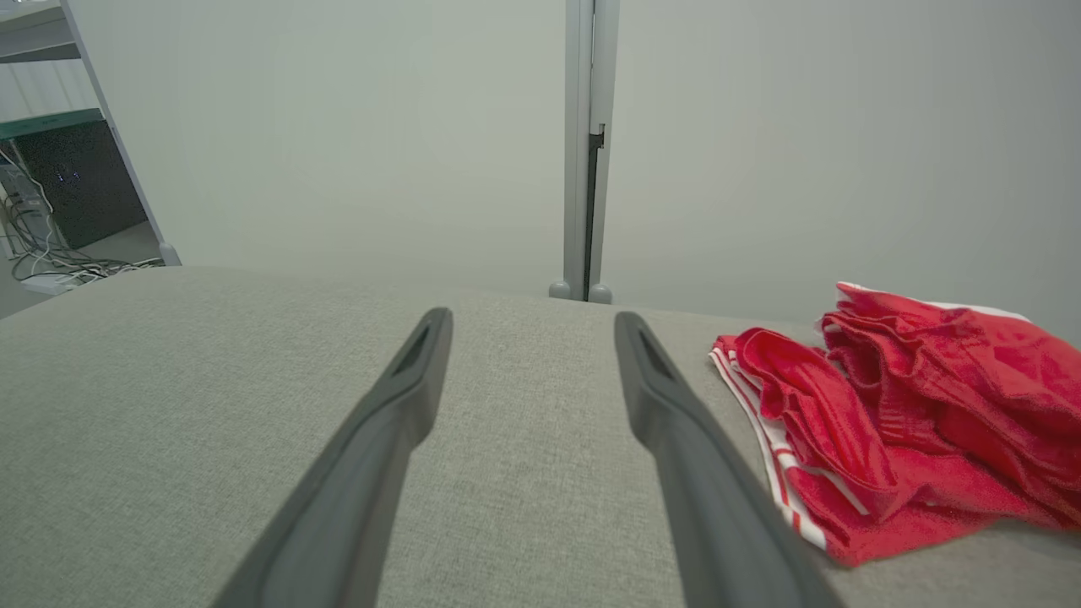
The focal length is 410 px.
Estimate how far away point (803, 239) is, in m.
0.587
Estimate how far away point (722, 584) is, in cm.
5.3
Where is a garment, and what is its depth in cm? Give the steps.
Position in the image: (914, 436)
Endpoints: (885, 293), (927, 544)
Size in pixels = √((927 − 885)² + (544 − 293)²) = 254 px
Real size ≈ 14.1 cm
Distance = focal length × real size / size in pixels = 410 × 14.1 / 254 = 22.8 cm
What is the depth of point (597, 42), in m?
0.543
